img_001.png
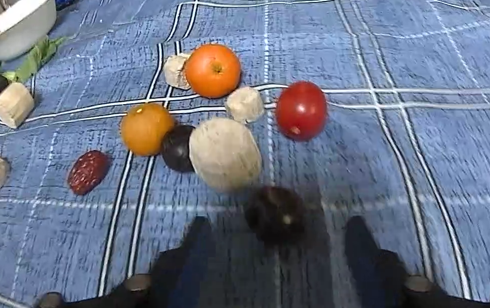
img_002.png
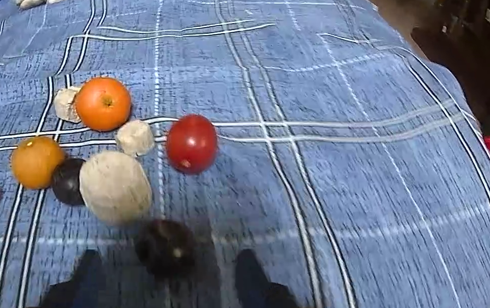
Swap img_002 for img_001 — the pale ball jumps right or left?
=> right
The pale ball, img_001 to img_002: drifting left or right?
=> left
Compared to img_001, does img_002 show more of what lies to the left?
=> no
